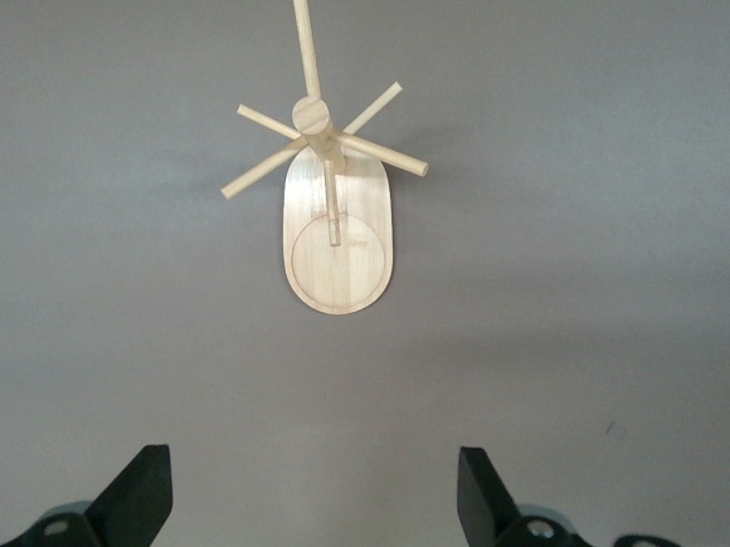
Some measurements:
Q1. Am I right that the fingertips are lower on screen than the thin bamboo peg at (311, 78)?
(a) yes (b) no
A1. a

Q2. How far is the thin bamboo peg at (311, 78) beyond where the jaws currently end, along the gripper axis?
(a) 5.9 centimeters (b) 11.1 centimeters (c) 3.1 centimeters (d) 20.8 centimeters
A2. d

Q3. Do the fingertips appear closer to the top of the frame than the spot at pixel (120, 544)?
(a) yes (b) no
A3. a

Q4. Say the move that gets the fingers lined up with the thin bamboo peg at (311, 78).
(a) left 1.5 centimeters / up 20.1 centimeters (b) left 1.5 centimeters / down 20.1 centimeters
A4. a

